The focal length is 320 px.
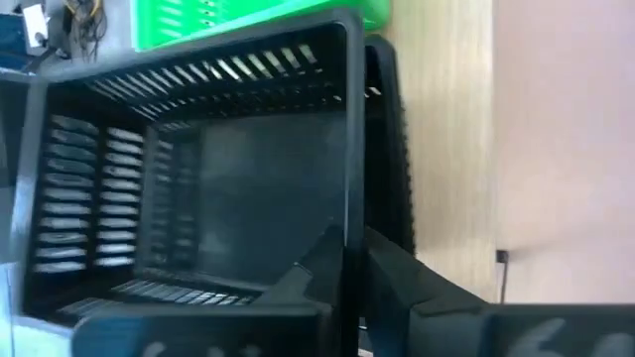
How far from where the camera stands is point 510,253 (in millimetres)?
288

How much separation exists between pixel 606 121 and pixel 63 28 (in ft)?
10.585

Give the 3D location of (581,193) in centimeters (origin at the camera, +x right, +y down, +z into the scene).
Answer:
(21.3, 1.0, 25.8)

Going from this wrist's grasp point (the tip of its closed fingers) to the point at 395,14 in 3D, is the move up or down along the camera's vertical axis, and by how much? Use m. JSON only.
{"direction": "up", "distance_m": 0.116}

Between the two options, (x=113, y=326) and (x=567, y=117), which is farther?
(x=567, y=117)

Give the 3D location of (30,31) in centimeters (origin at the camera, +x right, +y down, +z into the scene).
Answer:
(-226.3, -117.6, 248.6)

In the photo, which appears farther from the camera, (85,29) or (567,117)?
(85,29)

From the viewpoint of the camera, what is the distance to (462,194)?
6.83 inches

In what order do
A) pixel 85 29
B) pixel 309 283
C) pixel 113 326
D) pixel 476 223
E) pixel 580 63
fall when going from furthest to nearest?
pixel 85 29, pixel 580 63, pixel 476 223, pixel 309 283, pixel 113 326

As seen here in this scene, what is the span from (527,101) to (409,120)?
0.158 meters

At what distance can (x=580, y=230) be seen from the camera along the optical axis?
260 mm

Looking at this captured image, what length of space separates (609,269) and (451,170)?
19.0cm

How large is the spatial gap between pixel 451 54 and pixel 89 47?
2.881 m

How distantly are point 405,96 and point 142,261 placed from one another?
0.192 metres

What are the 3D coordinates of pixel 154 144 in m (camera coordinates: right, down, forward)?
(-0.110, -0.025, 0.211)

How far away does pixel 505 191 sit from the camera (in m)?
0.288

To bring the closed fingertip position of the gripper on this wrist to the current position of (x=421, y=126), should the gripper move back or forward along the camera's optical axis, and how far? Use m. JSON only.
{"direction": "forward", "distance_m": 0.073}

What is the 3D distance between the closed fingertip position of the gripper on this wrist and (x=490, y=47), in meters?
0.128

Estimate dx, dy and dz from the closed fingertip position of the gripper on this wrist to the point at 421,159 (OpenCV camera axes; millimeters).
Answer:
(48, -32, 75)

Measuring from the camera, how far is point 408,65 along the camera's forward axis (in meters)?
0.184

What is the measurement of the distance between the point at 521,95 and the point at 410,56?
15.5 centimetres

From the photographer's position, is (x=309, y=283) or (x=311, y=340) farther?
(x=309, y=283)

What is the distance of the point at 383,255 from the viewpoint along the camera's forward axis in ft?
0.262

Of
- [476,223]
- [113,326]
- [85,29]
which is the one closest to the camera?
[113,326]

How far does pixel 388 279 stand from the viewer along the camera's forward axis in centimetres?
6.8

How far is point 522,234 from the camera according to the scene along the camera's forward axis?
28.3 centimetres

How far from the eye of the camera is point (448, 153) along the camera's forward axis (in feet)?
0.579
